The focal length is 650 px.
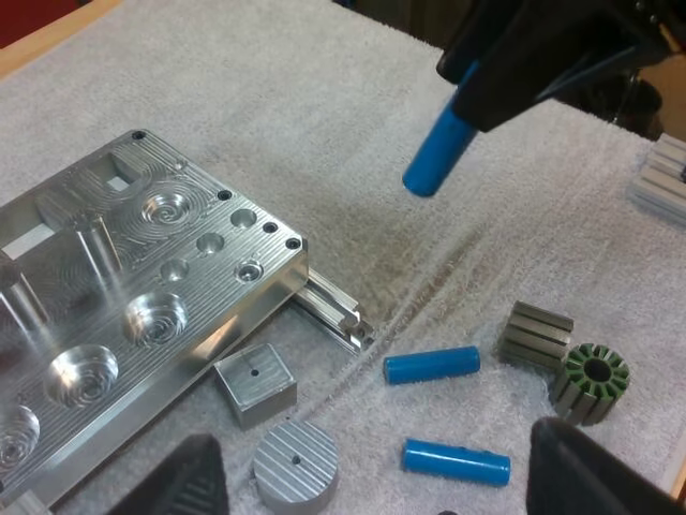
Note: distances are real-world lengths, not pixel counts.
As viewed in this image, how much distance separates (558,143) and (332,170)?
0.698 ft

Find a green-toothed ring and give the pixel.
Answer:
(590, 380)

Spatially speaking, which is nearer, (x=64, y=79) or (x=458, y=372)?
(x=458, y=372)

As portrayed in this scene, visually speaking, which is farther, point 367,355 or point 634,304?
point 634,304

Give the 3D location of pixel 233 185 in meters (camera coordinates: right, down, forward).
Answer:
(-0.105, -0.073, 0.558)

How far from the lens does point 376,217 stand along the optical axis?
54.3 centimetres

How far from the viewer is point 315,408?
433mm

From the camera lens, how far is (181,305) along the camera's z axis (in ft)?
1.36

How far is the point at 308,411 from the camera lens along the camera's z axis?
431mm

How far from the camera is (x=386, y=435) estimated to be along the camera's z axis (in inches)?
16.74

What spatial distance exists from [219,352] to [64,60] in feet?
1.33

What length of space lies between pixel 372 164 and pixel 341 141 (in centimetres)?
4.1

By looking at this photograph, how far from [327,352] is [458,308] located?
105 mm

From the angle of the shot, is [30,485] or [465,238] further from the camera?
[465,238]

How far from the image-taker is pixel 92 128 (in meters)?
0.60

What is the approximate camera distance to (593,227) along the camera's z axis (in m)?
0.54

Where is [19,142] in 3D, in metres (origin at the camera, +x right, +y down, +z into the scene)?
(-0.297, -0.113, 0.581)

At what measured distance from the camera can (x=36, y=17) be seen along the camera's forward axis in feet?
2.33
